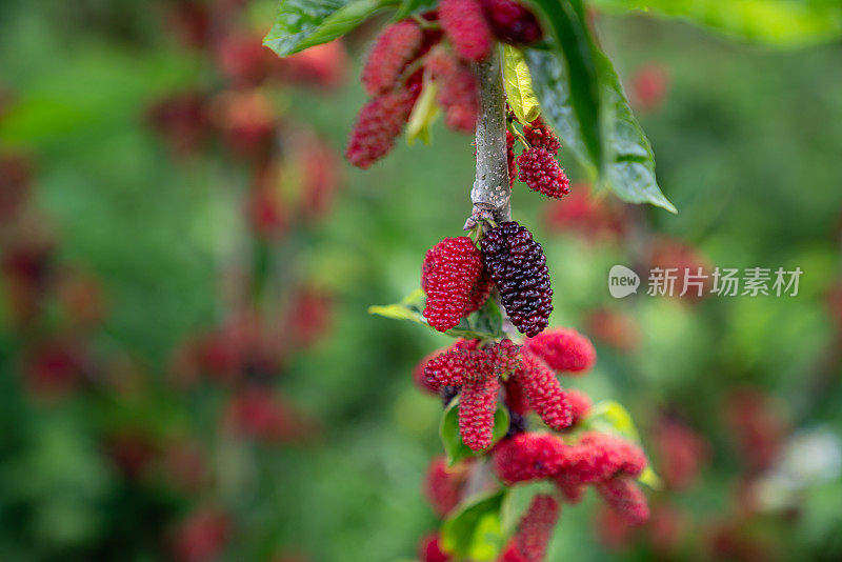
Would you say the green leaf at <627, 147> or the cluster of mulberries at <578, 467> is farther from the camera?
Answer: cluster of mulberries
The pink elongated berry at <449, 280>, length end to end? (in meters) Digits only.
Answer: 0.022
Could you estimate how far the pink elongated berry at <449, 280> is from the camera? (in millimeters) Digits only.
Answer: 256
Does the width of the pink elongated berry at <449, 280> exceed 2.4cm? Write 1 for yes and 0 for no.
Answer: 0
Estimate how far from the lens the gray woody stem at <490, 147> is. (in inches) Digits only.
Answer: 10.1
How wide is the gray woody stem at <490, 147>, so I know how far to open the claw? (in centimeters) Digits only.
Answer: 0.6
